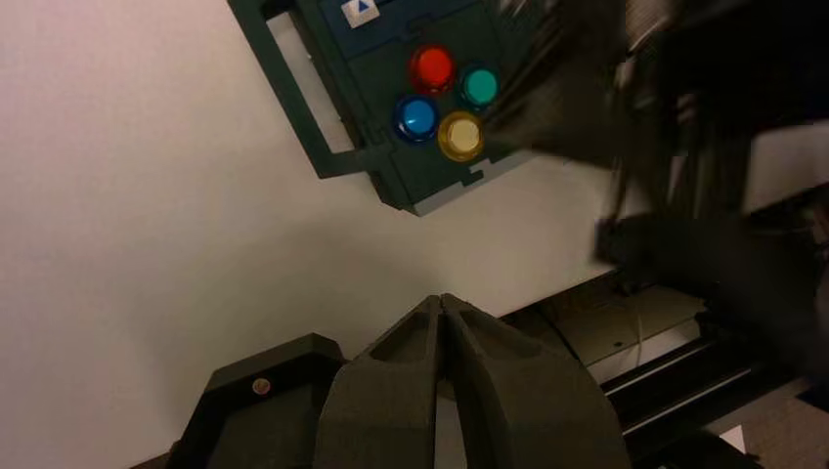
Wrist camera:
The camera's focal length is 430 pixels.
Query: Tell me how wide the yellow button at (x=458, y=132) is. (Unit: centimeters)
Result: 2.9 cm.
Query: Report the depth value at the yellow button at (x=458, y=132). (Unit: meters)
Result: 0.280 m.
